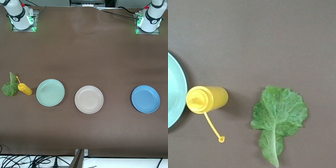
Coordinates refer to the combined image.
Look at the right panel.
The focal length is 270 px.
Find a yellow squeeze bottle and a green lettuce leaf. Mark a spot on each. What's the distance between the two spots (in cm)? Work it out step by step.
Yellow squeeze bottle: at (207, 99), depth ≈ 44.8 cm
Green lettuce leaf: at (278, 119), depth ≈ 58.1 cm
Offset across the image ≈ 12.4 cm
Depth offset = 58.1 - 44.8 = 13.3 cm
Distance = sqrt(offset across the image^2 + depth offset^2) = sqrt(12.4^2 + 13.3^2) = 18.2 cm
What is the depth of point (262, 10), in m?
0.57
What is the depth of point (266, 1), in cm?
56.3
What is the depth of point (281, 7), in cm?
56.5
